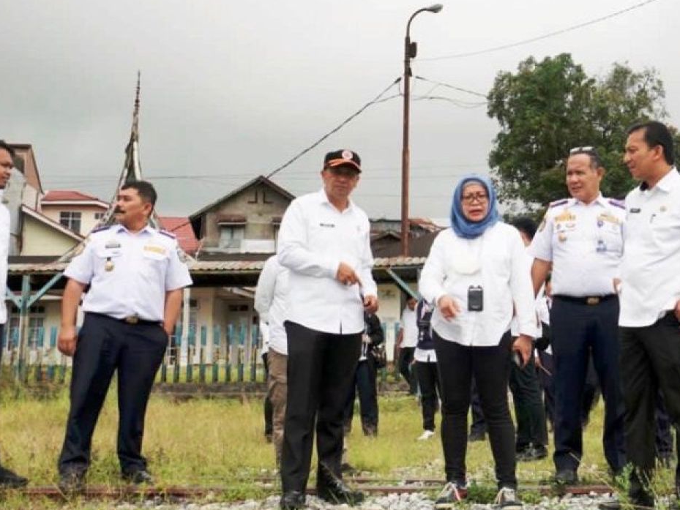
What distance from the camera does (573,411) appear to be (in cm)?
509

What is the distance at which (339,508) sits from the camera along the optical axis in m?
4.18

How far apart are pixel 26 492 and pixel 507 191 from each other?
119 ft

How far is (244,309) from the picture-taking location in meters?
33.4

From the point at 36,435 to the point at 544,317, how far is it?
5265 millimetres

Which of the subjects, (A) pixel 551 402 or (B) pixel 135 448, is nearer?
(B) pixel 135 448

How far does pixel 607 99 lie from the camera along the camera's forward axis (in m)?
37.1

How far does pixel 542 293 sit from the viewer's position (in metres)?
8.33

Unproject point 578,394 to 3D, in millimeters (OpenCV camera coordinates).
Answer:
(1558, 910, 5087)

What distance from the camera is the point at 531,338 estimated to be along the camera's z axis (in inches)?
176

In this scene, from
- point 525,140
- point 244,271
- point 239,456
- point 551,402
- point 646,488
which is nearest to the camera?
point 646,488

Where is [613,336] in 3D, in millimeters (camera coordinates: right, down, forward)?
(1766, 530, 5040)

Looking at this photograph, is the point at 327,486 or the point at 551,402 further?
the point at 551,402

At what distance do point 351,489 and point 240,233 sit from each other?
32.1 m

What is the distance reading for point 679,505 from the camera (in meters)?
4.04

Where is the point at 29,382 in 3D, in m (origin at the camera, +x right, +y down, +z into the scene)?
(-5.88, 2.42, 14.34)

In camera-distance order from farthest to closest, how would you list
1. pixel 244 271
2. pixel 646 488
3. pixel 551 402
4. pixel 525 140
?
pixel 525 140
pixel 244 271
pixel 551 402
pixel 646 488

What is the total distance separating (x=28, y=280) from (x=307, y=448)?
13.3 m

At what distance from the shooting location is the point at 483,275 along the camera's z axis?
4458mm

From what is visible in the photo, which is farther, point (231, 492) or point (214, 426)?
point (214, 426)

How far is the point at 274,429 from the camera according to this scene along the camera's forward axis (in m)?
5.92

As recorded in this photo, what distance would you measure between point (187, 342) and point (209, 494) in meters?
10.8

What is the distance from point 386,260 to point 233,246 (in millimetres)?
21170
